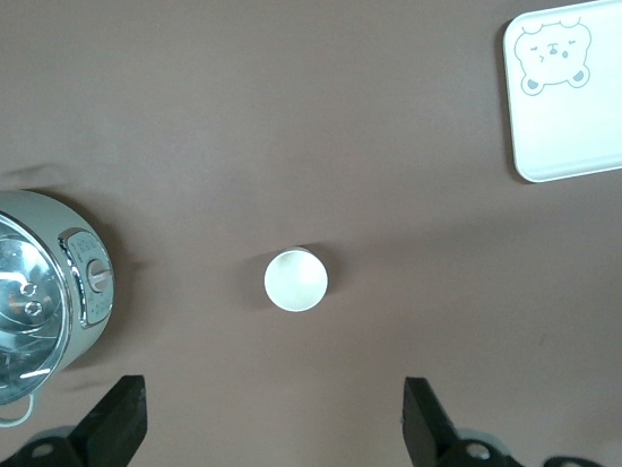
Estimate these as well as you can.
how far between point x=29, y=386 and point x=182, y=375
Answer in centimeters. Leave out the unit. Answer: 19.9
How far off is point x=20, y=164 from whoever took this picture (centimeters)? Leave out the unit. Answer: 58.1
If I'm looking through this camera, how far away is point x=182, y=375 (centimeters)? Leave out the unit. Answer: 63.4
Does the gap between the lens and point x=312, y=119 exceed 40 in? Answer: no
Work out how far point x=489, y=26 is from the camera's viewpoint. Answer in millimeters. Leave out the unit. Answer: 579
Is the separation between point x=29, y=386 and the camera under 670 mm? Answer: yes
